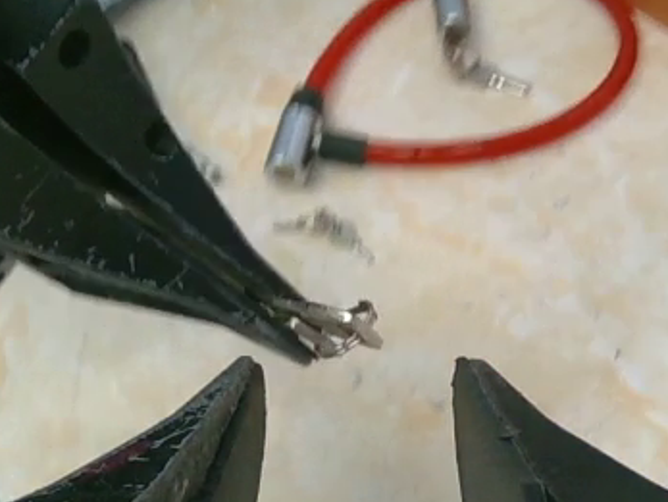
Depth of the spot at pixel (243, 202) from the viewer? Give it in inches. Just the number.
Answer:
17.0
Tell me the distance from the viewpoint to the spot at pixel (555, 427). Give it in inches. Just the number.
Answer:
4.0
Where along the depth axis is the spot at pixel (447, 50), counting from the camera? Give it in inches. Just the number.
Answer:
18.1
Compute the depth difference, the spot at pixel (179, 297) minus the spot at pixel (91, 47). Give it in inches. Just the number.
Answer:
1.5
